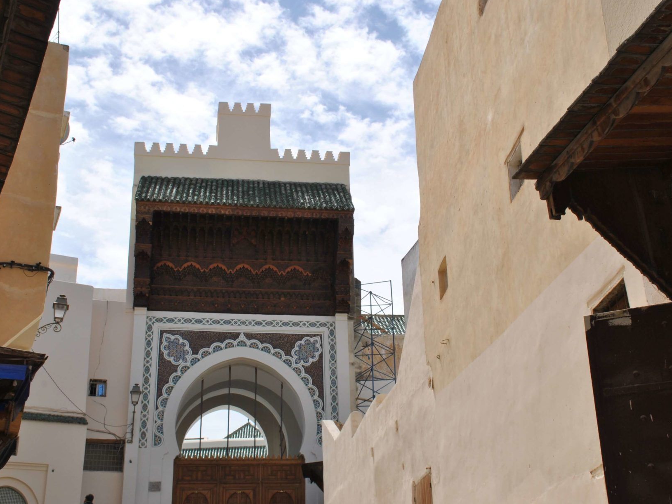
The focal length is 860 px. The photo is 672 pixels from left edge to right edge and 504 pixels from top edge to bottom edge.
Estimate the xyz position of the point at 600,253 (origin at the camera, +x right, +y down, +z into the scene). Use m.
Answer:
(1.17, 0.01, 3.76)

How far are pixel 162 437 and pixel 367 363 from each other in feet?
12.2

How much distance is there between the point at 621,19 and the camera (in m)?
3.38

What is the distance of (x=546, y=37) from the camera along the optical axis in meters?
4.37

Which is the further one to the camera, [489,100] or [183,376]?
[183,376]

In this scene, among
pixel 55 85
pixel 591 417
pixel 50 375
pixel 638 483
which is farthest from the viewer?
pixel 50 375

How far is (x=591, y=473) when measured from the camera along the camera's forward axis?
3.68 metres

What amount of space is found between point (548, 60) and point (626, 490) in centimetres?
243

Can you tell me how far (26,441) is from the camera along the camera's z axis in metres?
12.1

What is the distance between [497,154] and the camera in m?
5.20

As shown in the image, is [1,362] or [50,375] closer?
[1,362]

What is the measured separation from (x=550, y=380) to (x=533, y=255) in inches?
28.7

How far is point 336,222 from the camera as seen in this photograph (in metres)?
14.6

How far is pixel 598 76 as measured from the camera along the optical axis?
245 cm

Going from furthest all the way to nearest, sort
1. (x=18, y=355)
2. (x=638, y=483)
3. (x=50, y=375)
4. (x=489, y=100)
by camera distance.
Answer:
(x=50, y=375) > (x=18, y=355) > (x=489, y=100) > (x=638, y=483)

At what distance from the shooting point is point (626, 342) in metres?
2.77

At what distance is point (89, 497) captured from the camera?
8.78 metres

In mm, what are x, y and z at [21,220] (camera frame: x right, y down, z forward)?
(-2716, -269, 7434)

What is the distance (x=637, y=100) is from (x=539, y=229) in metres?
2.09

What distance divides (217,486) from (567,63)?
1050 cm

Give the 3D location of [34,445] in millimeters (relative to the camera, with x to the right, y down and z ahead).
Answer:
(-4282, 2741, 12177)

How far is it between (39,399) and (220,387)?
3748 millimetres

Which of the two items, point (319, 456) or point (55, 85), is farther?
point (319, 456)
